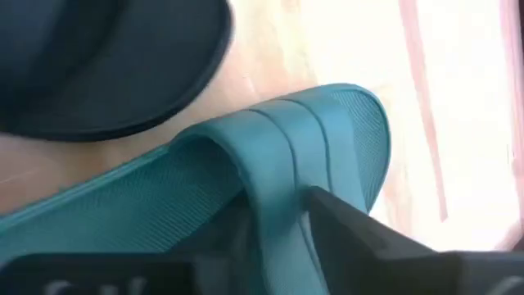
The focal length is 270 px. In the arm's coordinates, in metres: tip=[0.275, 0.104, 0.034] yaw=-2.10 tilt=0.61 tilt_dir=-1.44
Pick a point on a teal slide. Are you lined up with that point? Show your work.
Teal slide: pixel (306, 139)
Where the gripper would land if lowered straight down: (285, 193)
Error right in the picture ~ 0.008 m
Error up in the picture ~ 0.022 m
Picture right, in the arm's axes = (cos(yaw), sin(yaw)) = (cos(-2.10), sin(-2.10)) = (-0.505, -0.863)
Picture up, in the arm's axes = (-sin(yaw), cos(yaw)) = (0.863, -0.505)
Move = error right * picture right + error up * picture up = 0.008 * (-0.505, -0.863) + 0.022 * (0.863, -0.505) = (0.015, -0.018) m
Target = tip + move = (0.275, 0.104) + (0.015, -0.018) = (0.290, 0.086) m
Distance to move = sqrt(0.015**2 + (-0.018)**2) = 0.023 m
Lined up (within 0.02 m)? 0.023 >= 0.02, so no
